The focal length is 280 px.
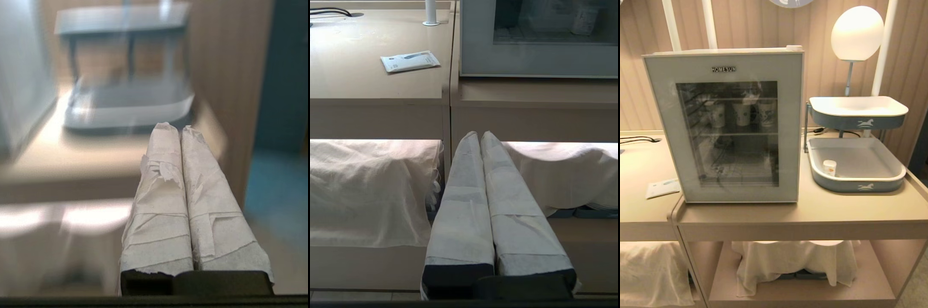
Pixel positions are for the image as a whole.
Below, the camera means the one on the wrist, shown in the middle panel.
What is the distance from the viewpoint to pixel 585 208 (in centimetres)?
90.9

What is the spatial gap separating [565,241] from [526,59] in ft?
1.925

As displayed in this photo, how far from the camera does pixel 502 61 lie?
55.2cm

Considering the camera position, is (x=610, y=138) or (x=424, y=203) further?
(x=424, y=203)

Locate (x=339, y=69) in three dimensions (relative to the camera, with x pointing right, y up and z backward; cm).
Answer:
(-28.1, 18.9, -61.9)

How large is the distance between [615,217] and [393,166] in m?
0.727

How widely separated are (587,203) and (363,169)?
0.682 m

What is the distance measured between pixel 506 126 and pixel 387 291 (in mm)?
888

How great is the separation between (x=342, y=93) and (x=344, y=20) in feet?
1.799

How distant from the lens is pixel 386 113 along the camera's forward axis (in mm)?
542

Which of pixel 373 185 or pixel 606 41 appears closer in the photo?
pixel 606 41

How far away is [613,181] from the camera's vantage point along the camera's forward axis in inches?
31.93

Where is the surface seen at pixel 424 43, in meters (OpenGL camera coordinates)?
(-0.107, 0.295, -0.749)

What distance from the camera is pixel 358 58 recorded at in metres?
0.670

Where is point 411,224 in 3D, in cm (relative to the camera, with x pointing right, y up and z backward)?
(-15.7, -21.0, -83.1)

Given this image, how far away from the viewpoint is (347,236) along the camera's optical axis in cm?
84.5

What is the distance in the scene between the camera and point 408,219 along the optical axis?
0.827 metres

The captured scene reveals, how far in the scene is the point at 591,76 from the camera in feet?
1.880

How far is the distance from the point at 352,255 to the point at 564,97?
787 mm

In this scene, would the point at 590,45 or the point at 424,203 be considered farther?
the point at 424,203

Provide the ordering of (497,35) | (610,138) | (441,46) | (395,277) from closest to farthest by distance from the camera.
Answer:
(497,35), (610,138), (441,46), (395,277)

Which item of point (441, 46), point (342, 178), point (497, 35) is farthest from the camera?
point (342, 178)

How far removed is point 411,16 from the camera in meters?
0.964
